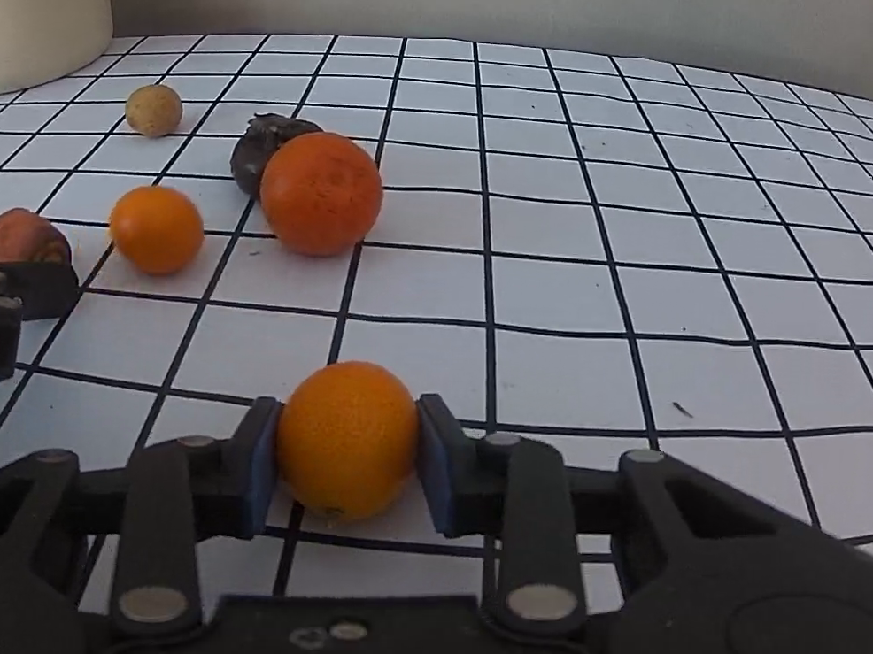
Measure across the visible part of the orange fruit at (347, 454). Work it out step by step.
Real size ≈ 3.4 cm
Opposite edges: (347, 361), (347, 520)
Size in pixels = 520 - 361 = 159 px
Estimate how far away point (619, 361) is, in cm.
19.7
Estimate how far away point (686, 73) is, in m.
0.404
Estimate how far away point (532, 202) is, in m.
0.271
